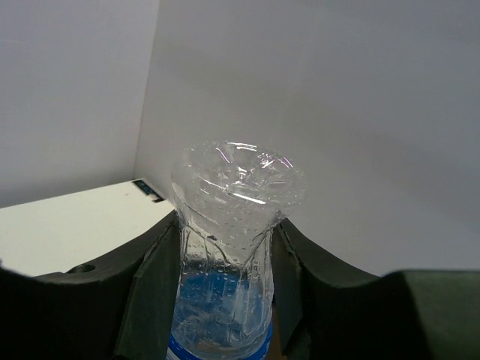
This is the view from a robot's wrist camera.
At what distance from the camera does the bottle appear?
13.9 centimetres.

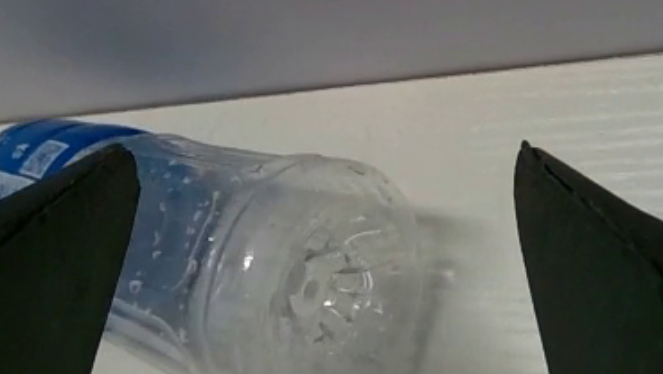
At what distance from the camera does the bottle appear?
22.0 centimetres.

